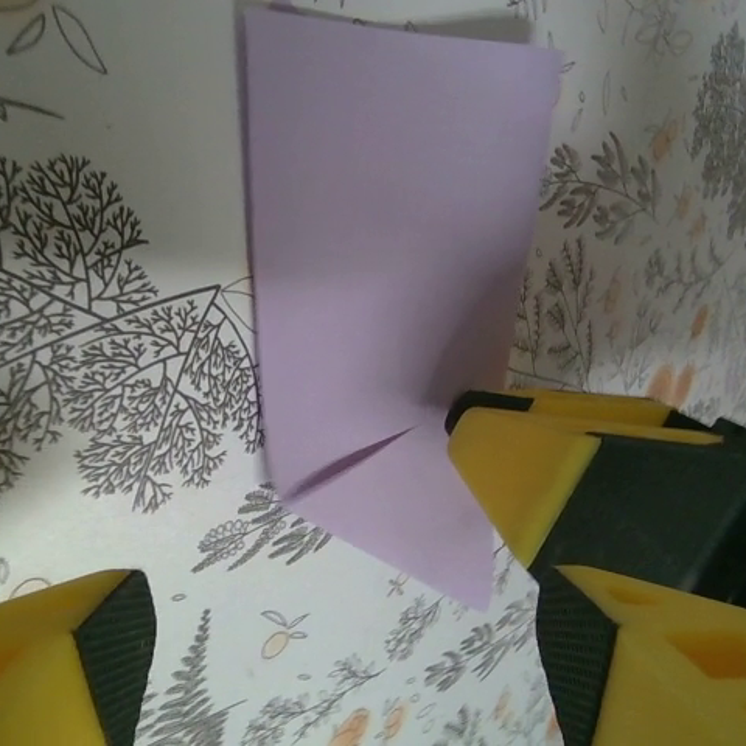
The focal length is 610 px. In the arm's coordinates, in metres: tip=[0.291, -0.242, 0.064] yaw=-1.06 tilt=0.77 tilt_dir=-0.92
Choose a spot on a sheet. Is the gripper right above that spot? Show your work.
Sheet: pixel (390, 264)
Going straight down, the gripper lands at: (180, 481)
Error right in the picture ≈ 0.063 m
Error up in the picture ≈ 0.037 m
Picture right, in the arm's axes = (cos(yaw), sin(yaw)) = (cos(-1.06), sin(-1.06)) = (0.489, -0.872)
Picture up, in the arm's axes = (-sin(yaw), cos(yaw)) = (0.872, 0.489)
Move = error right · picture right + error up · picture up = 0.063 · (0.489, -0.872) + 0.037 · (0.872, 0.489) = (0.063, -0.037) m
Target = tip + move = (0.291, -0.242) + (0.063, -0.037) = (0.354, -0.279) m
Length of the move = √(0.063² + (-0.037)²) = 0.073 m
Lined up (within 0.02 m)? 0.073 ≥ 0.02, so no
